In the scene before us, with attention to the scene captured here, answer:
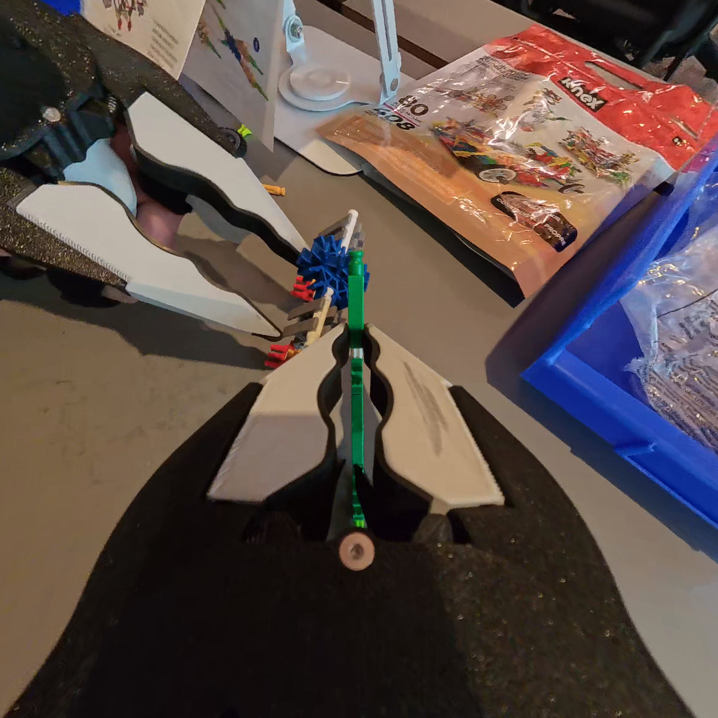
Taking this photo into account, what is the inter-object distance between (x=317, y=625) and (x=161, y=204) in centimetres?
19.7

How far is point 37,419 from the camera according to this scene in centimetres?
19.1

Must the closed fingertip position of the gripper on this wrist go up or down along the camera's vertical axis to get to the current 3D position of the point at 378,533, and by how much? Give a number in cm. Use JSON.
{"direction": "down", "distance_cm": 11.4}

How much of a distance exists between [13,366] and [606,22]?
5.047 feet

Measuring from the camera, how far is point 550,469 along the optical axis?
0.616 feet

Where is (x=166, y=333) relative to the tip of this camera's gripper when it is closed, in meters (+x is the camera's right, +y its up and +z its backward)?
(-0.139, 0.004, -0.063)

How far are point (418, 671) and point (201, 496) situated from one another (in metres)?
0.05

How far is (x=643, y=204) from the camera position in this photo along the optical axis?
27.5 centimetres

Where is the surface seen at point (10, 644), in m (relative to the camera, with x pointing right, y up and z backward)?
(-0.174, -0.143, -0.150)

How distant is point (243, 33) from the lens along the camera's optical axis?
0.681 feet

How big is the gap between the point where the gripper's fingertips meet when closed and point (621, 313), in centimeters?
21.3

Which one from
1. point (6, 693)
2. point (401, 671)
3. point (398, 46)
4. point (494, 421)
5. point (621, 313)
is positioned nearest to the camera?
point (401, 671)

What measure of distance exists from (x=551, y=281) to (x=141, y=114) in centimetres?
27.3

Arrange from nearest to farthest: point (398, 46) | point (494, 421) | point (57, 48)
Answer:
1. point (494, 421)
2. point (57, 48)
3. point (398, 46)

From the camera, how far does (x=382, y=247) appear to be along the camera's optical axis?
9.81 inches

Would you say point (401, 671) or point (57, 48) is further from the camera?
point (57, 48)

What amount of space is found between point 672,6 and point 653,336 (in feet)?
4.11

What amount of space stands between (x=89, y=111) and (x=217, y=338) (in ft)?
0.42

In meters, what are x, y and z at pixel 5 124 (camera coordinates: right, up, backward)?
(-0.124, 0.082, -0.106)

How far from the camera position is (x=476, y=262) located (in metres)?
0.25

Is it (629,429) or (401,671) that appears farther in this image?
(629,429)

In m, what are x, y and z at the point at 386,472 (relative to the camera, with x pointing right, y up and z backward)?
(0.007, -0.027, -0.071)

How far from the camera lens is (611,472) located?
18.8 cm

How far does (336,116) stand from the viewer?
304 millimetres

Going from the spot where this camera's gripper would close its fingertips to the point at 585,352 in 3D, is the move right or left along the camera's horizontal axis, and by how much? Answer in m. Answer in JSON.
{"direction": "right", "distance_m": 0.161}

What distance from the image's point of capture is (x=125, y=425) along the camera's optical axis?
0.19 meters

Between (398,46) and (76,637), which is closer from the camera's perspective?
(76,637)
